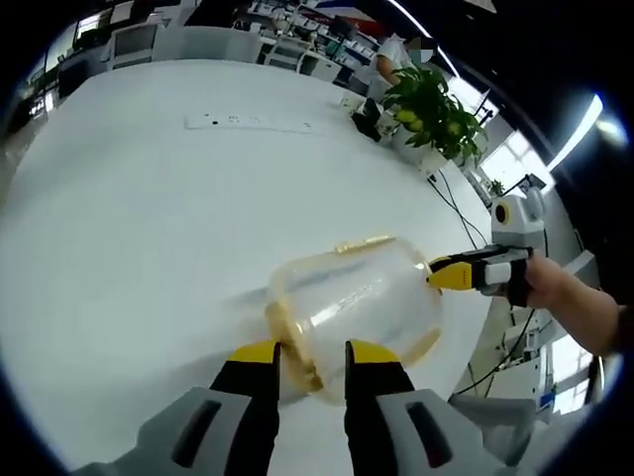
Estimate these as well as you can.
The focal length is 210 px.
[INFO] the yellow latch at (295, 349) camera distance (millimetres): 110
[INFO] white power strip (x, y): (248, 123)
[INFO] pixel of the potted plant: (431, 99)
